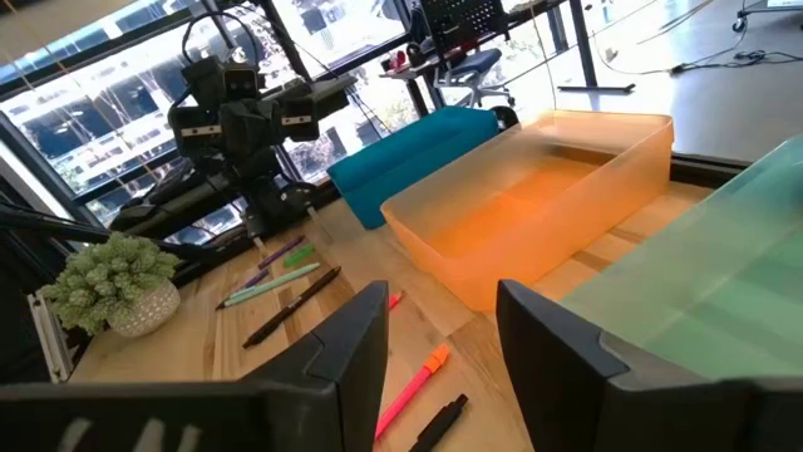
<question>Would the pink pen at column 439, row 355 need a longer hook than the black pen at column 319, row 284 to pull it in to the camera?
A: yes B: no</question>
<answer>B: no</answer>
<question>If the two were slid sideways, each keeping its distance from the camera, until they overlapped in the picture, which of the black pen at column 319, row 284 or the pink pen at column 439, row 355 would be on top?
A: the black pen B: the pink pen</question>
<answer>B: the pink pen</answer>
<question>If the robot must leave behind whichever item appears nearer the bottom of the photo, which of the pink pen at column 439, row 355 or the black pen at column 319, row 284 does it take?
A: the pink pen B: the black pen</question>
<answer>B: the black pen</answer>
